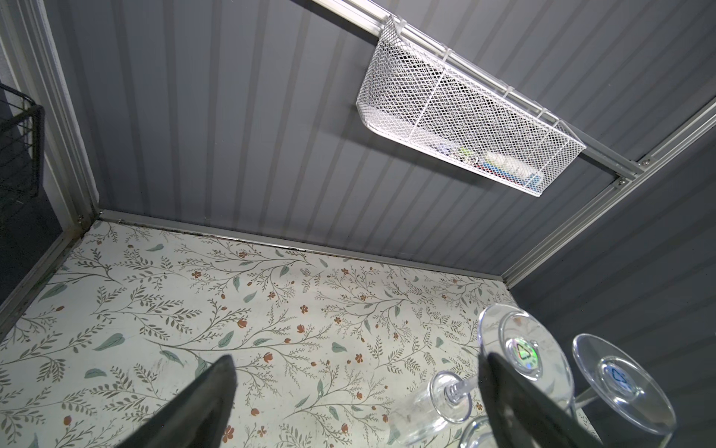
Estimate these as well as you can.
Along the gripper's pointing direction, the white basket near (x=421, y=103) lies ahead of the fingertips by 0.308m.
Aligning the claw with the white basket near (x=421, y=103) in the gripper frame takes 0.090m to the right and 0.072m up.
